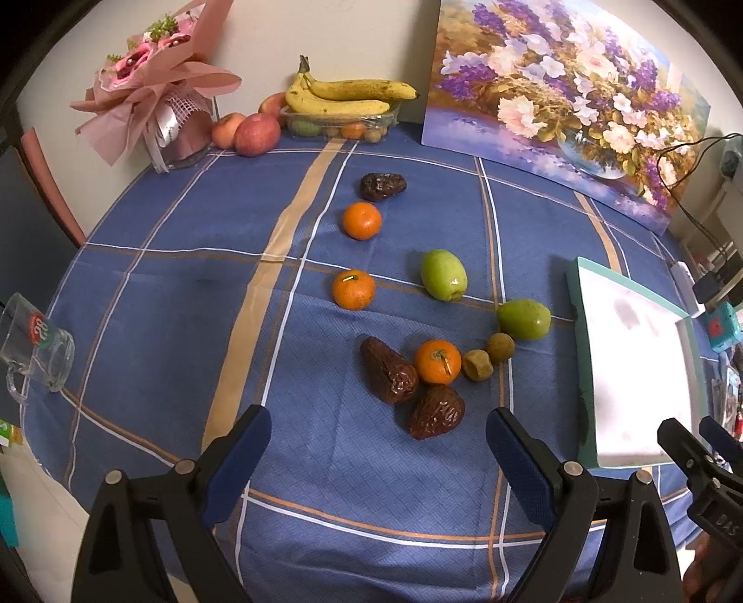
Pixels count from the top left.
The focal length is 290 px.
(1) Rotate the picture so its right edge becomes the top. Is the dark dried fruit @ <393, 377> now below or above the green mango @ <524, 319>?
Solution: below
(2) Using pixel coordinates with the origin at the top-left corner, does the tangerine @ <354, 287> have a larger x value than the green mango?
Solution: no
